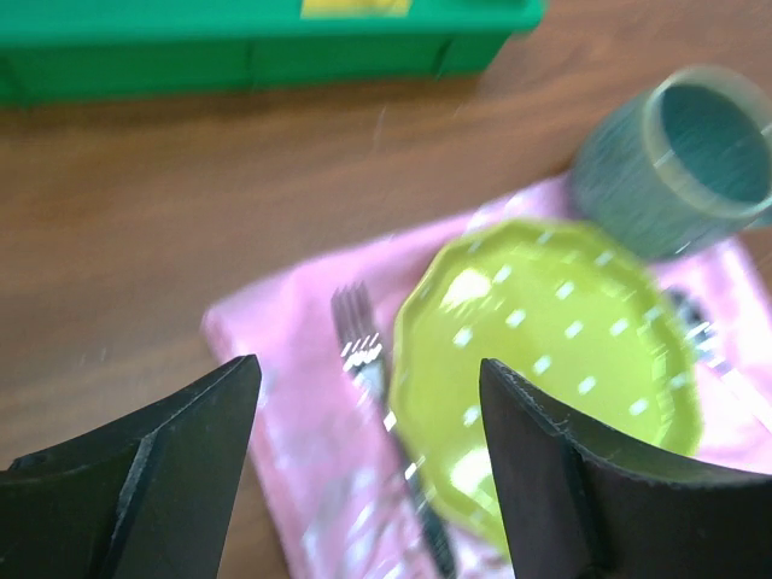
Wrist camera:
(1) Suppose someone nudged the mug closer to the gripper. In the camera's view, would it shift right or left?
A: right
B: left
Solution: B
(2) If something struck the mug on its right as seen in the photo, would the mug move toward the middle or the edge of the frame?
A: the edge
B: the middle
Solution: B
